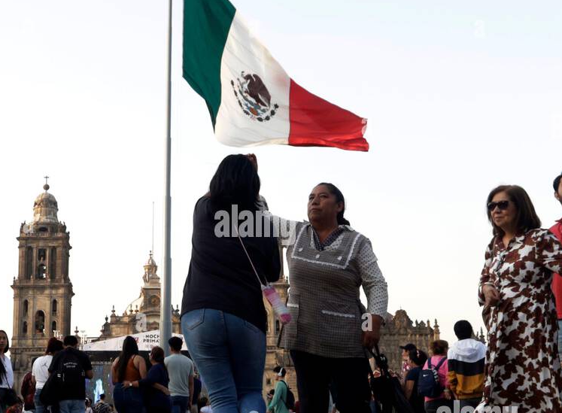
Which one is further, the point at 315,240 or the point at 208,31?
the point at 208,31

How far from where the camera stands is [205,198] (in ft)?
19.7

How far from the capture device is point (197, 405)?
70.5 ft

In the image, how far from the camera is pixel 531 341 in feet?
21.8

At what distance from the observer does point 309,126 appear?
51.3 ft

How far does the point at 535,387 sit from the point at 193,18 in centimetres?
1026

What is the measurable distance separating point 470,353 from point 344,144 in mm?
4495

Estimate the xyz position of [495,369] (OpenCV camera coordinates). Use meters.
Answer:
(1.43, 1.09, 6.72)

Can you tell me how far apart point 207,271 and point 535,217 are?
99.9 inches

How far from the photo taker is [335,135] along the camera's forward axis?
1569cm

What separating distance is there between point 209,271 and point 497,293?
211 centimetres

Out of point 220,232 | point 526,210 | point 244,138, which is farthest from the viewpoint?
point 244,138

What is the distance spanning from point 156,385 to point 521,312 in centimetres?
729

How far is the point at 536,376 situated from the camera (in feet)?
21.7

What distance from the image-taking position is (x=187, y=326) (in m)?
5.65

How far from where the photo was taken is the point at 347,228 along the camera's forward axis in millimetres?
6358

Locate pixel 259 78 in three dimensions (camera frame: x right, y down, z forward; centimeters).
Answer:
(-32, -194, 1548)

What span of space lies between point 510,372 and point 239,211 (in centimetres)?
222

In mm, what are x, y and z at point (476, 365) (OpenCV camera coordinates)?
(2401, 1958, 12362)

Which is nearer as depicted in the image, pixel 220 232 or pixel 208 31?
pixel 220 232

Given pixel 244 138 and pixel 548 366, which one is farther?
pixel 244 138

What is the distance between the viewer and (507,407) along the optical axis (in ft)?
22.2

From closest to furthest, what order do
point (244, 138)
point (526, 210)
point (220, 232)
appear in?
point (220, 232) → point (526, 210) → point (244, 138)
